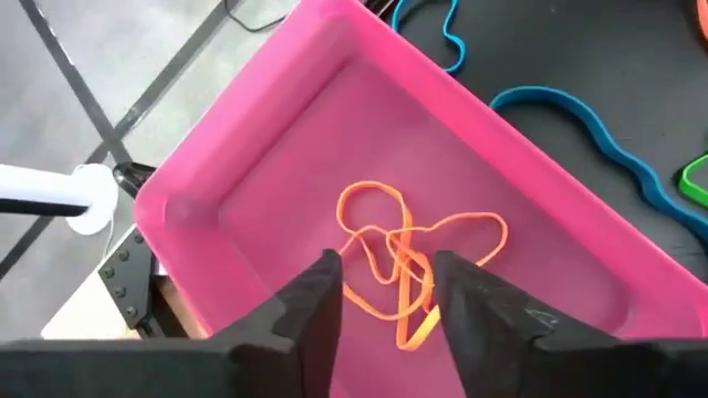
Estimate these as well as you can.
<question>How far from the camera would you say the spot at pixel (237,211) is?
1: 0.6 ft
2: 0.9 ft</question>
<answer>2</answer>
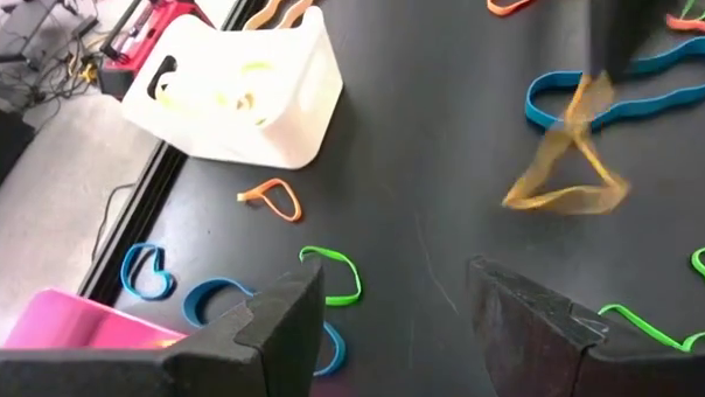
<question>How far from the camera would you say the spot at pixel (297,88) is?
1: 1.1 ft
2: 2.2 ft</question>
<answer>1</answer>
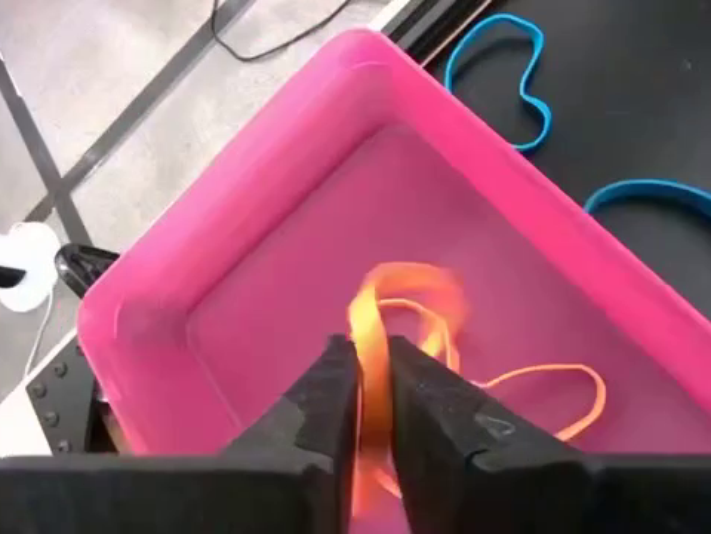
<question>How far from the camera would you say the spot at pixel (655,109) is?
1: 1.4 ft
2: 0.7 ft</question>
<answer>2</answer>
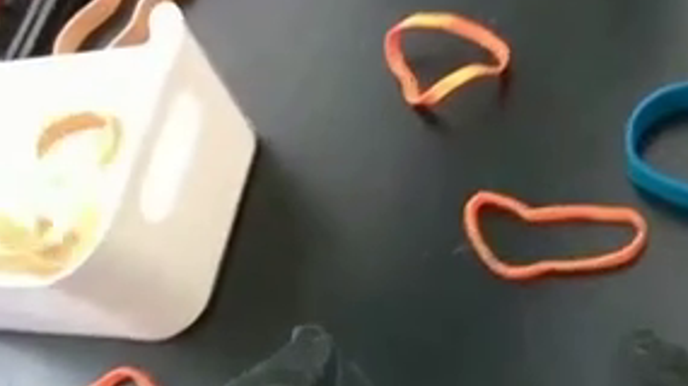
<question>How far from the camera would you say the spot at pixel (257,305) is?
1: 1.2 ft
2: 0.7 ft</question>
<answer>1</answer>
